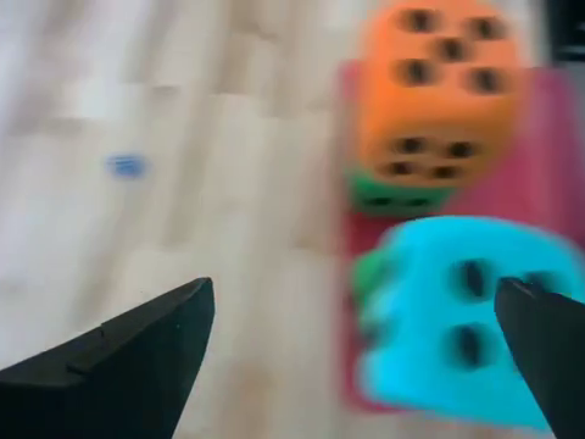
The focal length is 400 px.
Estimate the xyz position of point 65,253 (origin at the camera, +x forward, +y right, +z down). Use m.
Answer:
(0.323, -0.179, 0.027)

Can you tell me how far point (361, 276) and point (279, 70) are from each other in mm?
236

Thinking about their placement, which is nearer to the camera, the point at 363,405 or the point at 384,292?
the point at 384,292

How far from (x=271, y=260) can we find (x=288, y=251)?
0.050 feet

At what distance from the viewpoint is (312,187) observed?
340mm

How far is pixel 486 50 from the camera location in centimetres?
18.6

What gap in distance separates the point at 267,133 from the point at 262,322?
0.546 feet

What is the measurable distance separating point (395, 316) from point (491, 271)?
0.137 ft

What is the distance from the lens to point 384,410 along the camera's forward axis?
277mm

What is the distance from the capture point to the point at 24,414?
0.050 meters

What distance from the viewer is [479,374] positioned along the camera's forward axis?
13.6cm

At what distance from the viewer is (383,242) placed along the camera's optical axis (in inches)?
12.64

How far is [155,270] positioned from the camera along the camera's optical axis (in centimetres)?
31.7

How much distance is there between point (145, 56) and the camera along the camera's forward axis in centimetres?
39.2

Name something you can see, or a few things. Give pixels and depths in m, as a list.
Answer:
- orange-red die [440, 89]: 0.179 m
- green die [373, 194]: 0.278 m
- teal die [478, 320]: 0.143 m

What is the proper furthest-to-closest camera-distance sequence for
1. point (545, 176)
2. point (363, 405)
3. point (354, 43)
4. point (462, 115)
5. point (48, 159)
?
point (354, 43) > point (48, 159) > point (545, 176) > point (363, 405) > point (462, 115)

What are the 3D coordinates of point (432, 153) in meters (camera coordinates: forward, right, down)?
(0.203, 0.074, -0.035)

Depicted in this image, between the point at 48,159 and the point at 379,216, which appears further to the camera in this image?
the point at 48,159
